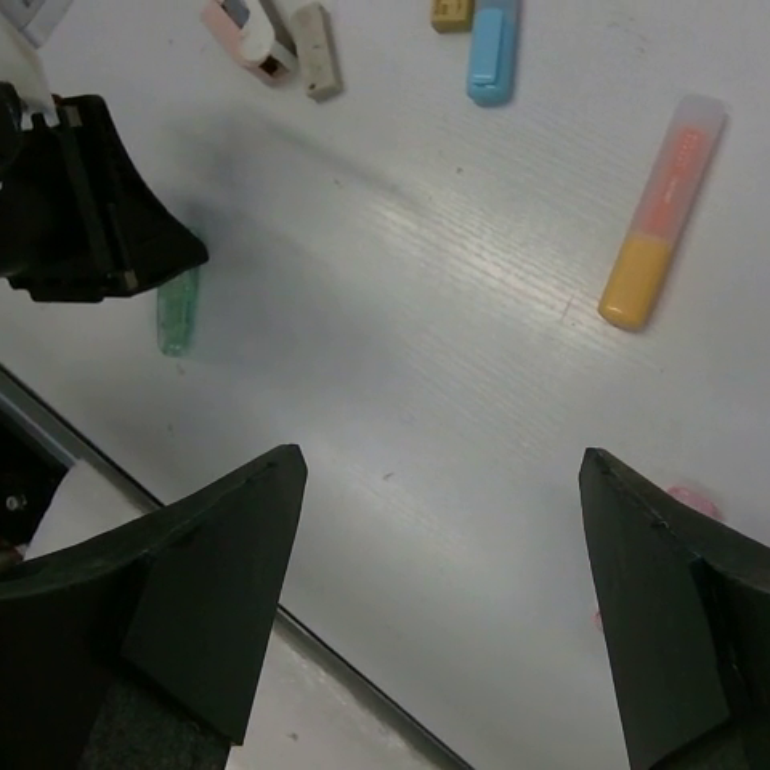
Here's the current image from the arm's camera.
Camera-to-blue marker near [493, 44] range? 33.3cm.
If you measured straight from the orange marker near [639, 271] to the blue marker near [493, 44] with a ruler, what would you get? 14.7cm.
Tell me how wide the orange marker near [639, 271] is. 2.3cm.
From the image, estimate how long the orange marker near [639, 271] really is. 12.2cm.
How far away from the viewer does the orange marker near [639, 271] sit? 30.8cm.
